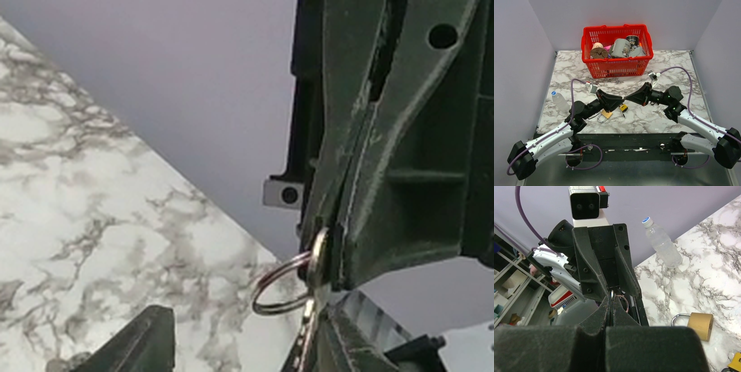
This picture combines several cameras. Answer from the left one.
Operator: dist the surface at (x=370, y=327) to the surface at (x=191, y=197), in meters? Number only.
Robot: 0.248
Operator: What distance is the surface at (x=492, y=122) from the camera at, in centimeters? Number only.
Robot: 21.4
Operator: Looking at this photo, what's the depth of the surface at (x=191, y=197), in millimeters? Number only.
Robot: 767
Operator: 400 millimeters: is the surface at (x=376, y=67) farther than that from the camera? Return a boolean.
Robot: false
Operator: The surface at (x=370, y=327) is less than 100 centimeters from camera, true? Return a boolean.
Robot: true
